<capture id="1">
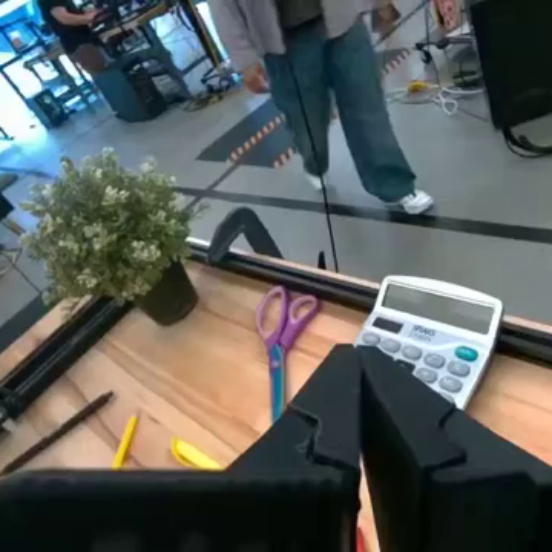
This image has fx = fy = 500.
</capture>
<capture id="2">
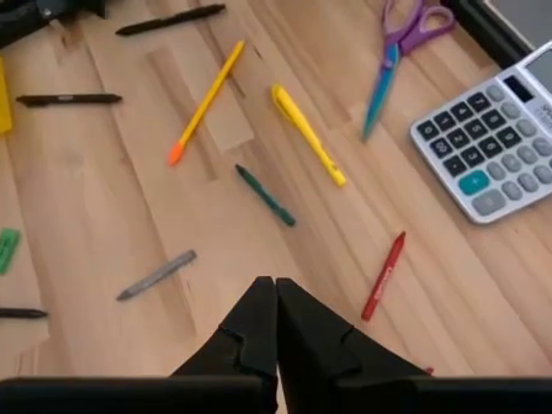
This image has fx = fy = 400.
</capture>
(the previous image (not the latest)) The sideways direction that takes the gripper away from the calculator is left.
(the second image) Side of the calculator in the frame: right.
